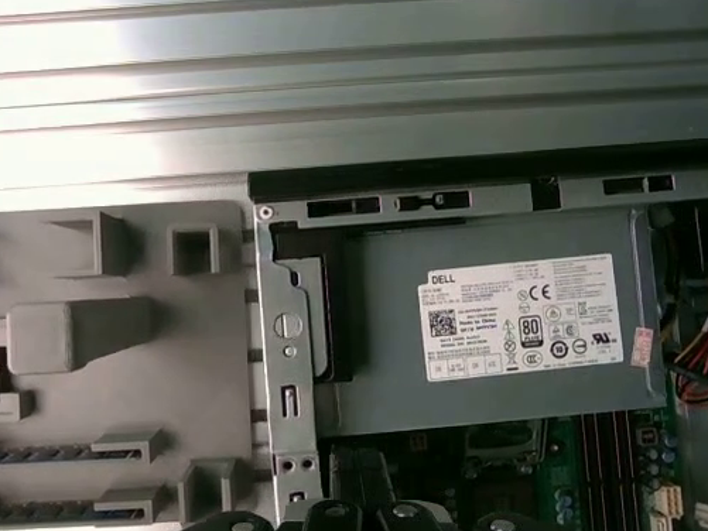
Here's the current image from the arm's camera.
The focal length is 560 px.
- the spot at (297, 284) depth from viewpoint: 20 centimetres
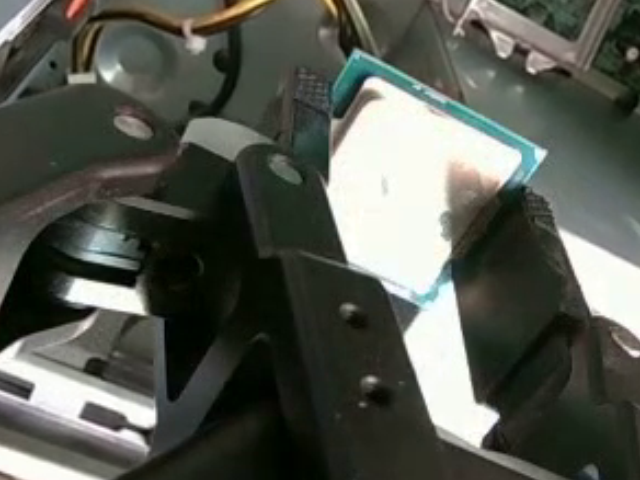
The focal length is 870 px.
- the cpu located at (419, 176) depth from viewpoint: 15 centimetres
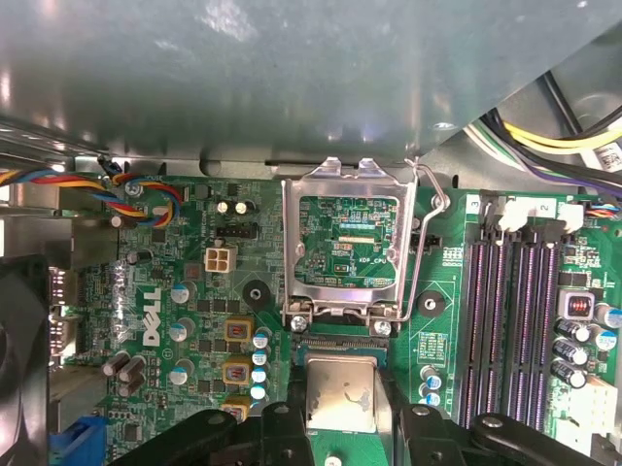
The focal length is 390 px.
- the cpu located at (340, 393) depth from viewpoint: 16 centimetres
